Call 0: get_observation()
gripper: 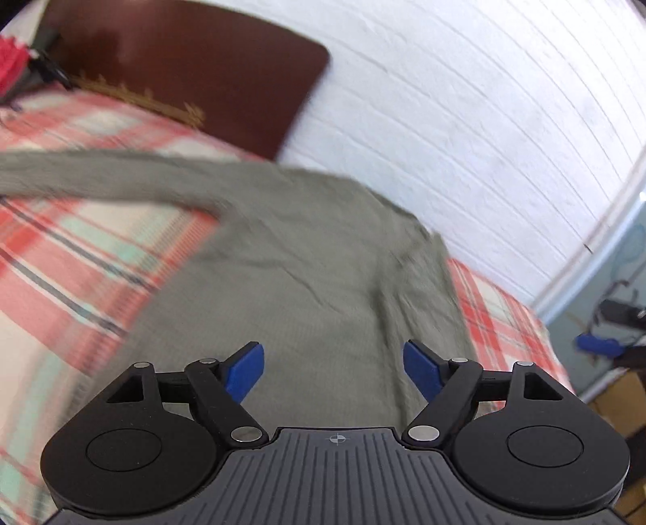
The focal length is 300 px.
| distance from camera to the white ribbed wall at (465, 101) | 48.1 cm |
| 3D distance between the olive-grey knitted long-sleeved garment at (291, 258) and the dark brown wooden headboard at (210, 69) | 42.1 cm |
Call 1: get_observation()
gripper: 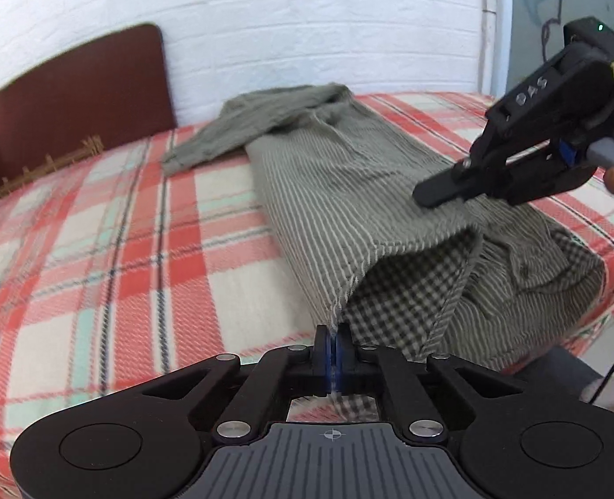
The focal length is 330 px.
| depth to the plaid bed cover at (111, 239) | 31.5 cm |
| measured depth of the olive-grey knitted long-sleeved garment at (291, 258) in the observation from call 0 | 31.7 cm |
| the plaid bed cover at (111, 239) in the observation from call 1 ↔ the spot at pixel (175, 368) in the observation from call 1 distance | 20.1 cm |
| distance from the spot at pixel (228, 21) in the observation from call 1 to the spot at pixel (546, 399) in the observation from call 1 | 72.4 cm |
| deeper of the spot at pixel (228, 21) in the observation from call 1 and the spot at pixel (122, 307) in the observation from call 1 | The spot at pixel (228, 21) in the observation from call 1 |
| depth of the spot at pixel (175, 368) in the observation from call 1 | 19.0 cm |
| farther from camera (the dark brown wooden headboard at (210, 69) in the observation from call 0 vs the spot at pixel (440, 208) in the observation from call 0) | The spot at pixel (440, 208) in the observation from call 0 |
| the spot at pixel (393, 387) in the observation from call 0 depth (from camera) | 24.8 cm |
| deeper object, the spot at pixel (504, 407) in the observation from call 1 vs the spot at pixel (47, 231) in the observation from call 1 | The spot at pixel (47, 231) in the observation from call 1 |
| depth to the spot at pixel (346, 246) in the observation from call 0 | 40.0 cm |
